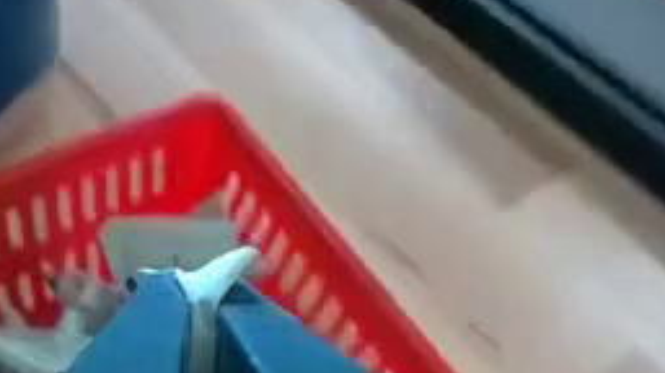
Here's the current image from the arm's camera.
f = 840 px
Prompt: I'd like the distance from the camera to the sachet @ 195,278. No need to be exact.
Response: Roughly 11 cm

Prompt: Q: distance between the surface at 309,345 and the surface at 503,24? No need to be exact.
Response: Roughly 26 cm

Prompt: what is distance of the surface at 236,40 to the camera
No need to be exact.
Response: Roughly 32 cm

